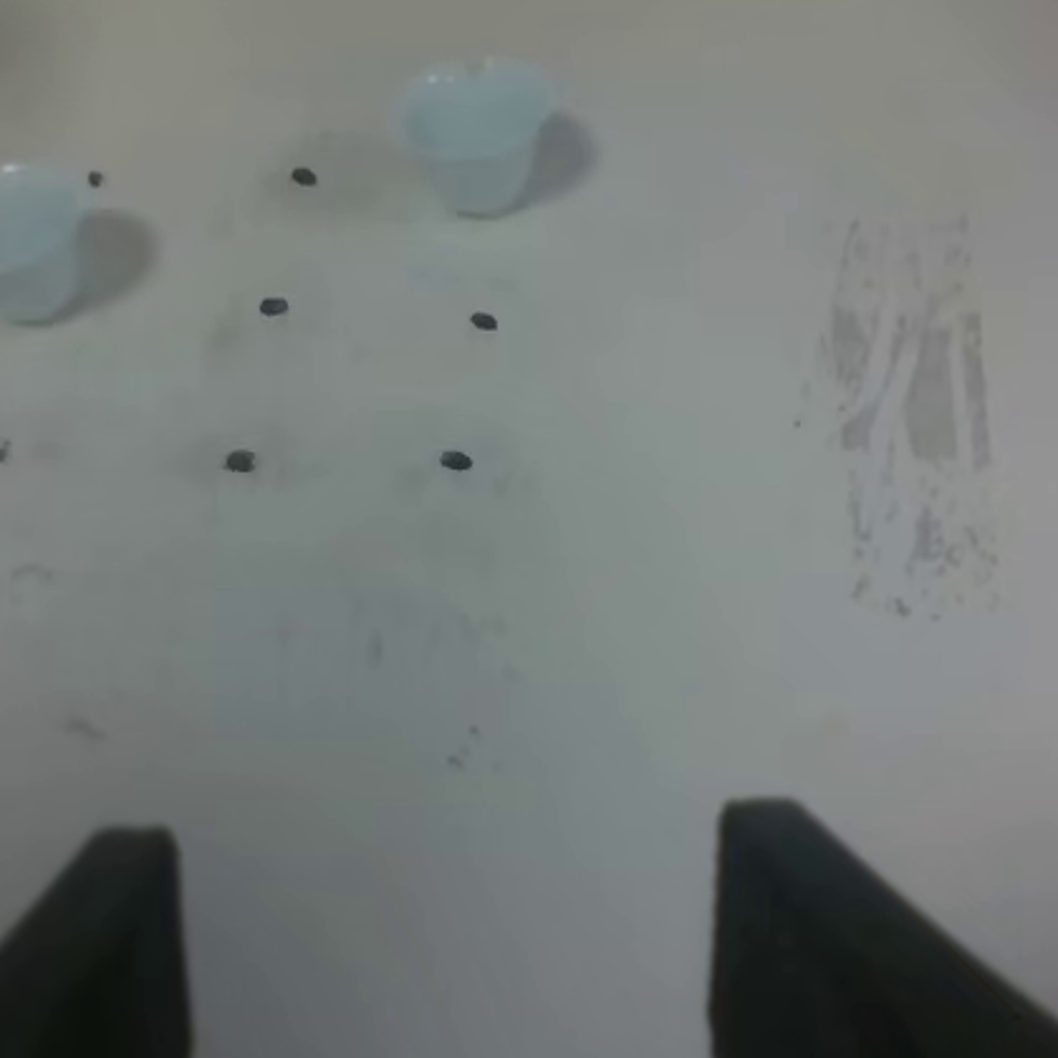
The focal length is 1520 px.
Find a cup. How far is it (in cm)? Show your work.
Pixel: (473, 119)
Edges: (443, 197), (492, 59)
Size in pixels = √((492 - 443)² + (197 - 59)²) = 146 px
Real size ≈ 5.2 cm
Depth = focal length × real size / size in pixels = 1520 × 5.2 / 146 = 54.1 cm
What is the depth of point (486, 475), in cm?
48.2
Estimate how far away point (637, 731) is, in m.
0.415
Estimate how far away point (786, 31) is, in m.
0.609
